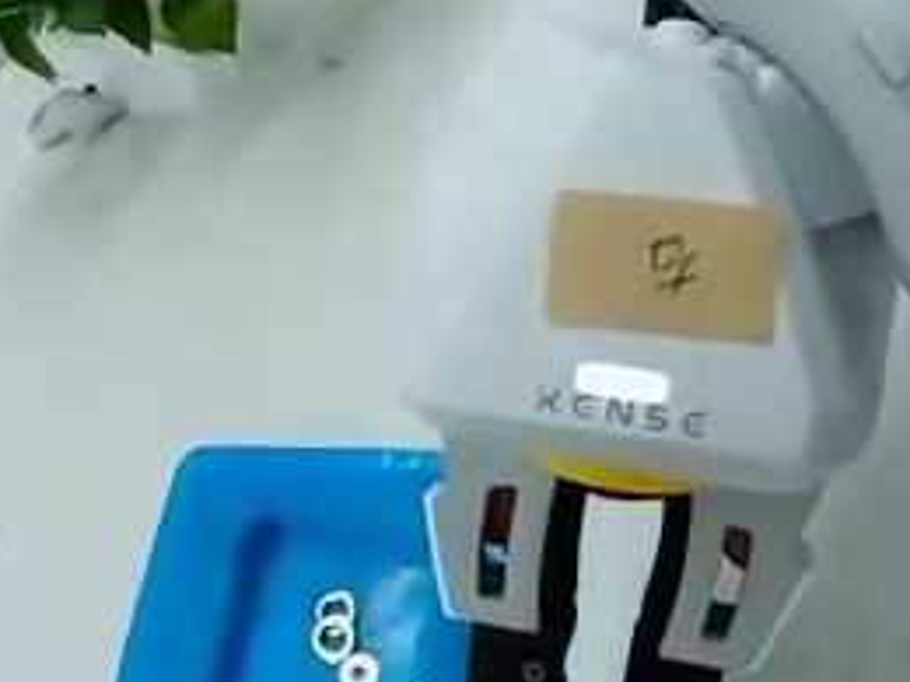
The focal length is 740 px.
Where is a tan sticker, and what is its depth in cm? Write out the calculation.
Location: (638, 264)
Opposite edges: (552, 257), (779, 277)
Apparent span = sqrt((779 - 552)**2 + (277 - 257)**2) = 228 px
Actual span ~ 2.6 cm
Depth = focal length * actual span / apparent span = 740 * 2.6 / 228 = 8.4 cm
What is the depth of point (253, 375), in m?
0.357
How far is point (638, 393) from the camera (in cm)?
8.2
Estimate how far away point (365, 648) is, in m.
0.270
